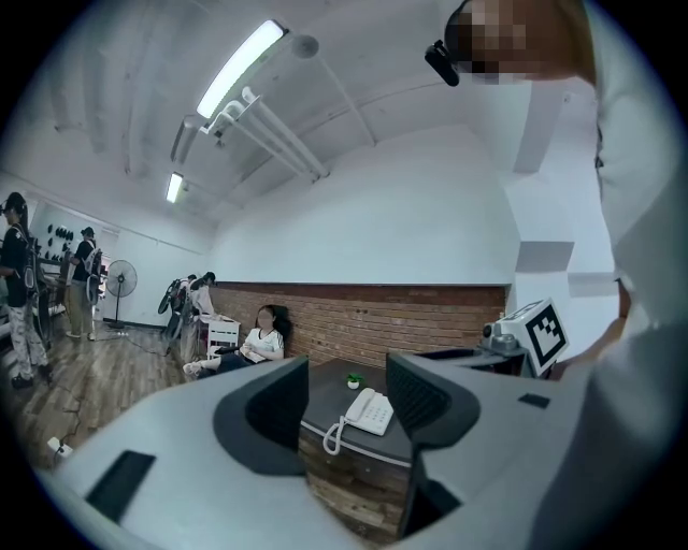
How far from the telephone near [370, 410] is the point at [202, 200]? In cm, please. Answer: 451 centimetres.
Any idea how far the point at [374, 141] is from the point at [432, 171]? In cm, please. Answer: 85 centimetres.
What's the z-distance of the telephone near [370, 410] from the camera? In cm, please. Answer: 54 centimetres.
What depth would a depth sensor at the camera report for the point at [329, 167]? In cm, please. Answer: 183 centimetres.
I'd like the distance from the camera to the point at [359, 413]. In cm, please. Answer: 52 centimetres.
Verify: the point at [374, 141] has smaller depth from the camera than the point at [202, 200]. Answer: Yes.
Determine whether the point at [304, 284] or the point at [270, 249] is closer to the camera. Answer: The point at [304, 284].
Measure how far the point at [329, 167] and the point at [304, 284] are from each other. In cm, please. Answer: 150 centimetres.
